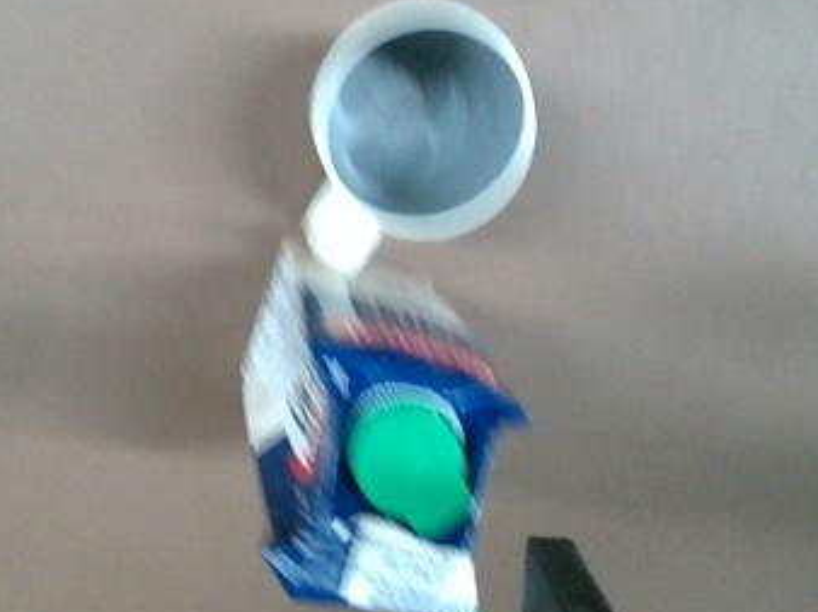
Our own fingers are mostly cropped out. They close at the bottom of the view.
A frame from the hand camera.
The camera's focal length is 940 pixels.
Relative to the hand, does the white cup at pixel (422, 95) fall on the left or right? right
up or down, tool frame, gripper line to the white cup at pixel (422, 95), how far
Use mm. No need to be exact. up by 102
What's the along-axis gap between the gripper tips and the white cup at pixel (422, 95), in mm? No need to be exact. 283
